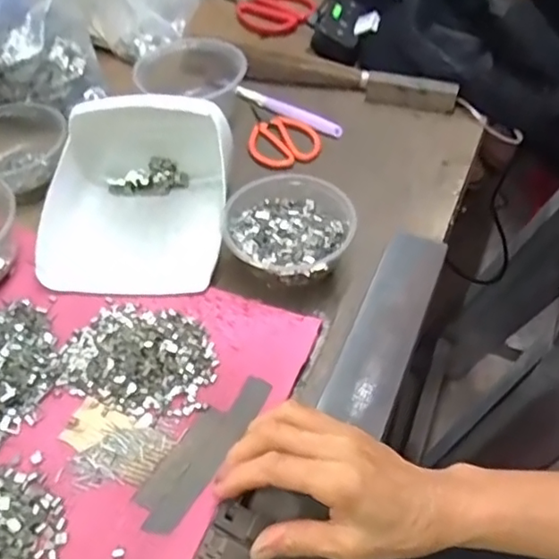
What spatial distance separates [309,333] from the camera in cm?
47.6

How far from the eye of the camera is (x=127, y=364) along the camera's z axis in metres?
0.442

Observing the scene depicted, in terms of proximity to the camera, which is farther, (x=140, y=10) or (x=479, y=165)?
(x=479, y=165)

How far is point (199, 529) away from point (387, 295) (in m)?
0.234

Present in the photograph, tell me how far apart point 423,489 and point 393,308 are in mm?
164

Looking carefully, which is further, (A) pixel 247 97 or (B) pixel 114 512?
(A) pixel 247 97

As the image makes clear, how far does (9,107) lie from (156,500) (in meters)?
0.431

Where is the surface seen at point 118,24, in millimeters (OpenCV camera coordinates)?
(-194, -307, 744)

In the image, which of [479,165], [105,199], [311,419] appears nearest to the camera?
[311,419]

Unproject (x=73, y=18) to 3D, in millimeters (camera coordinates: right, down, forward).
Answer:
(-233, -296, 701)

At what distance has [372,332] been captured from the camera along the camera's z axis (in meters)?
0.478

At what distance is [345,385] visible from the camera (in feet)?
1.475

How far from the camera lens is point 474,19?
0.710 m

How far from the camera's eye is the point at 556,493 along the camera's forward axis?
36.7 cm

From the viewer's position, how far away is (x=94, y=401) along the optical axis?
1.436ft

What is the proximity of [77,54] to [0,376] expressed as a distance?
0.381 m

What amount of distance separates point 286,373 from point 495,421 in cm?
35.4

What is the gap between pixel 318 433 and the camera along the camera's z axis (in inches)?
14.84

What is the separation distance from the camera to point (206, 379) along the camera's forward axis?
44.5 cm

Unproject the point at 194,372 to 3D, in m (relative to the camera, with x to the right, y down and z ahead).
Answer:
(-0.062, 0.067, 0.448)

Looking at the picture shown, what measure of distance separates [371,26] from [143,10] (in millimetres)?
279

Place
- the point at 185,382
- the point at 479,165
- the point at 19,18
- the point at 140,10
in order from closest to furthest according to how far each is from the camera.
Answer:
the point at 185,382
the point at 19,18
the point at 140,10
the point at 479,165

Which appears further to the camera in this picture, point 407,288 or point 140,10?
point 140,10
